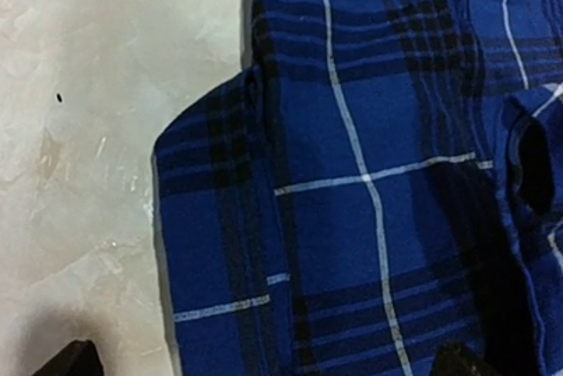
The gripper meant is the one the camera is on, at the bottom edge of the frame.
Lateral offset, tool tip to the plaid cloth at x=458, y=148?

Right by 9.1 cm

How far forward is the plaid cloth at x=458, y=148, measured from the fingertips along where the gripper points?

12.7 cm

